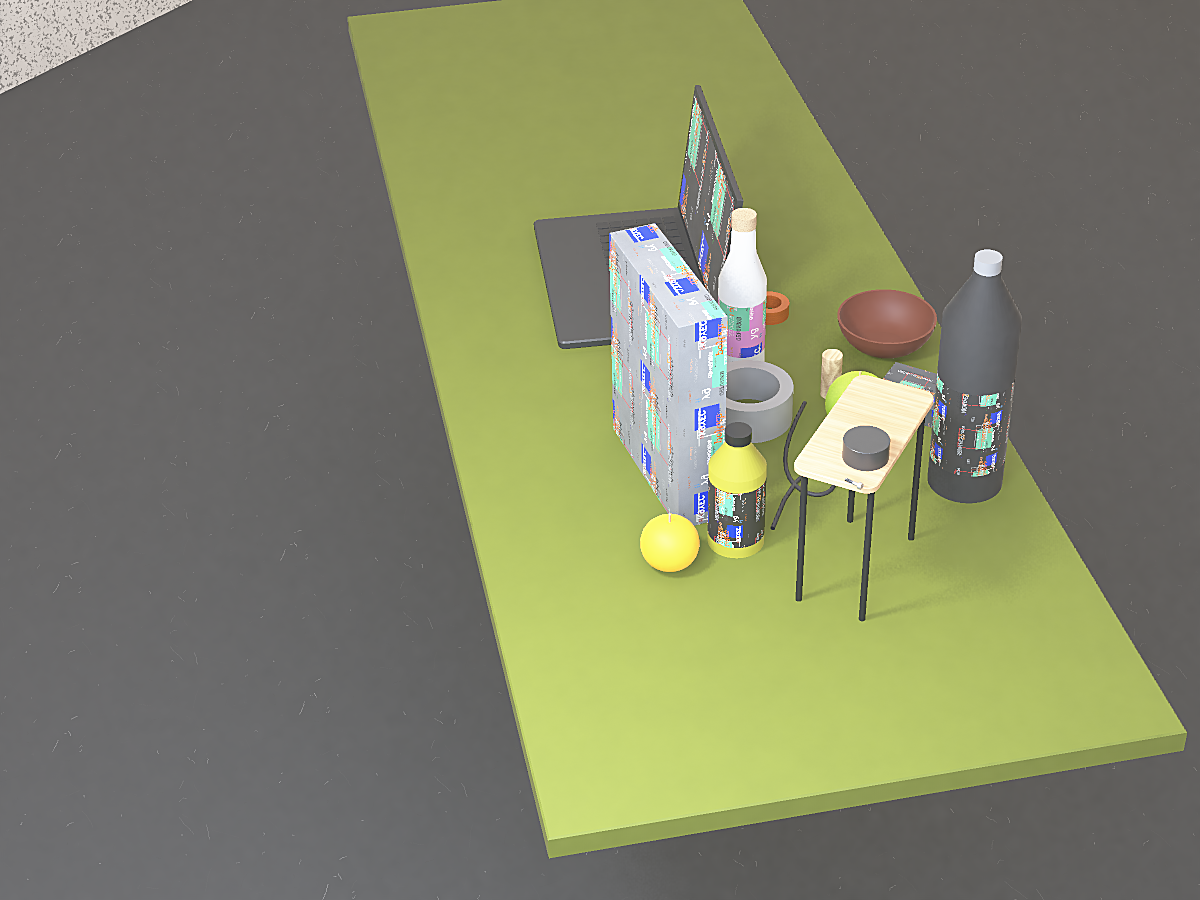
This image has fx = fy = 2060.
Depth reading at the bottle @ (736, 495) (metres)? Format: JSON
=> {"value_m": 2.29}
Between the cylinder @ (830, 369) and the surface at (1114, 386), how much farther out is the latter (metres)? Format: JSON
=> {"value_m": 1.35}
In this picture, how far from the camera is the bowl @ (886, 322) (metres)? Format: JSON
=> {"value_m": 2.70}
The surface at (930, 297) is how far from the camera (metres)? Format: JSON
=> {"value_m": 4.16}
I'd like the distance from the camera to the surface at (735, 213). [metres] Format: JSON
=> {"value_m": 2.50}
